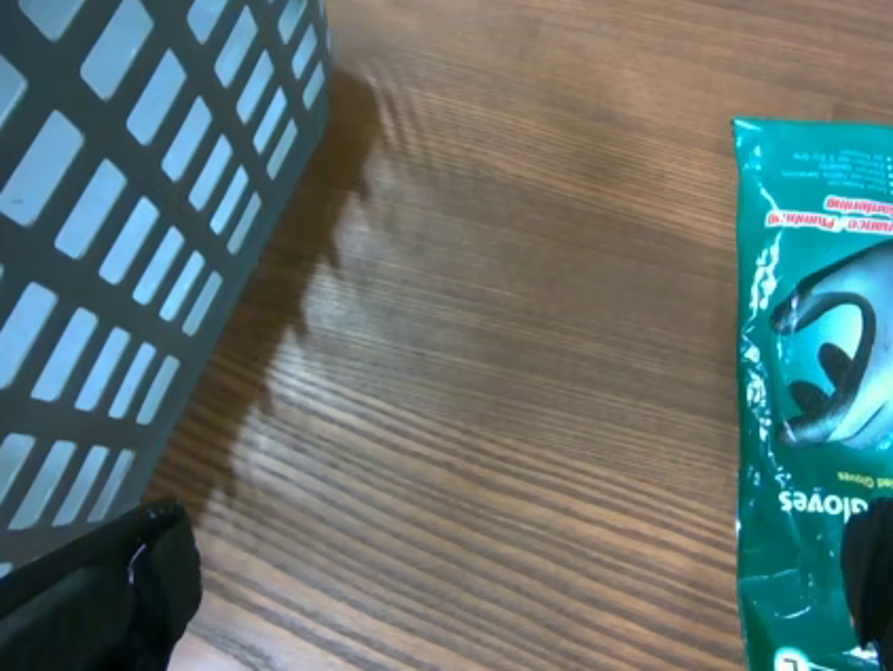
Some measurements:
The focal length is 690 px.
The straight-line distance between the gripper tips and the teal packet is 0.253 meters.
